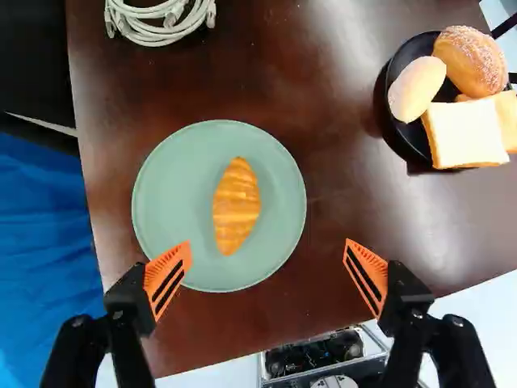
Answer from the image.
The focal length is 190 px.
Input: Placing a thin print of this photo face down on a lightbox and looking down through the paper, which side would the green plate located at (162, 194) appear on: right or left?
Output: right
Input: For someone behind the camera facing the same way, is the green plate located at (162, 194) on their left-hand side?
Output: yes
